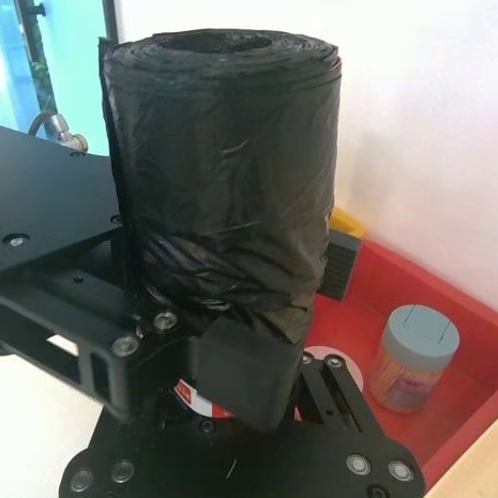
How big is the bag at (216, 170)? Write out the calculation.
Real span: about 6.5 cm
Edge pixels: (208, 309), (225, 29)
Span in the image = sqrt((225 - 208)^2 + (309 - 29)^2) = 281 px
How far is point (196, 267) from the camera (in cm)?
9.1
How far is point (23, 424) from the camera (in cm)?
34.4
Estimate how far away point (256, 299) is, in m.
0.095
